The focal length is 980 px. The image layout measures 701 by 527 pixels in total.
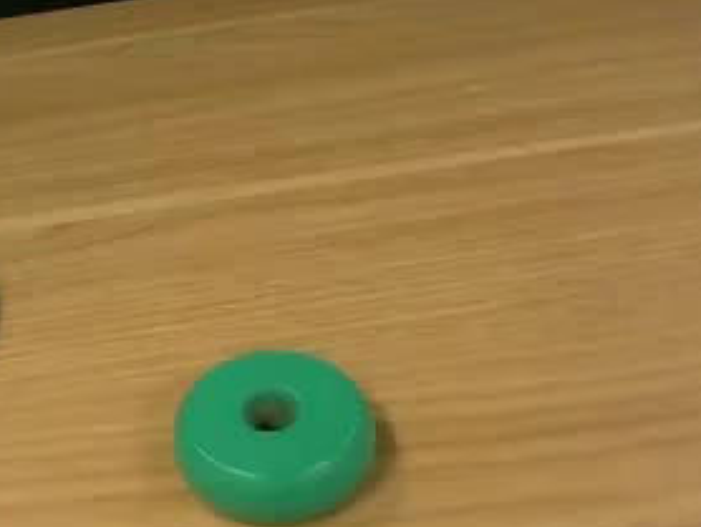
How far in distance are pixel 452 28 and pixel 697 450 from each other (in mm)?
297

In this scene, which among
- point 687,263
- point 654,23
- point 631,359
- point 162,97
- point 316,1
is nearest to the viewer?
point 631,359

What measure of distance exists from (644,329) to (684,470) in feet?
0.20

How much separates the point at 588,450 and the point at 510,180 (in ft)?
0.48

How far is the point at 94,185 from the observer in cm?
42.2

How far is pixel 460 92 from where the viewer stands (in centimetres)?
48.1

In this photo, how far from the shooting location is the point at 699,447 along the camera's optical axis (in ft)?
0.99

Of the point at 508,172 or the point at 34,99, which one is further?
the point at 34,99

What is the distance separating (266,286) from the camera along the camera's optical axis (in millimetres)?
364

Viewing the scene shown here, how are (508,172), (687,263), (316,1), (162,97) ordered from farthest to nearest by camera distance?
(316,1) > (162,97) > (508,172) > (687,263)

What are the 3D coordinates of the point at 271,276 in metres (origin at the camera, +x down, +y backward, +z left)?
(0.005, -0.370, 0.030)

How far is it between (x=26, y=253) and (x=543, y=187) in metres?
0.21

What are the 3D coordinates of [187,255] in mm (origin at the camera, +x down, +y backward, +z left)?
(-3, -379, 63)

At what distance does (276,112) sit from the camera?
47.1cm

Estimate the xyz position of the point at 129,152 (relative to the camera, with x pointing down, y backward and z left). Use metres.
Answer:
(-0.051, -0.444, 0.101)

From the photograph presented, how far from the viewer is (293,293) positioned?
36.1 cm

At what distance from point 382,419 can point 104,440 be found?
0.09 meters

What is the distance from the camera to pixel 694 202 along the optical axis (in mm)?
402

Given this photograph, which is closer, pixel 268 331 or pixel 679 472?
pixel 679 472

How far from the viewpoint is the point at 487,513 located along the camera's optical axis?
0.928 ft

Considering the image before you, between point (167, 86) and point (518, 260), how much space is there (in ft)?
0.70

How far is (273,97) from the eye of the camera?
0.48 m

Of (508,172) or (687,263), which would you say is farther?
(508,172)
